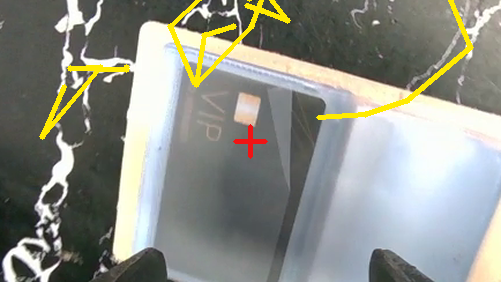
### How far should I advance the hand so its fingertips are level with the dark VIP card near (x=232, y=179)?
1.9 inches

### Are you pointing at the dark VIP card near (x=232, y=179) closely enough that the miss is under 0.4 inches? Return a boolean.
false

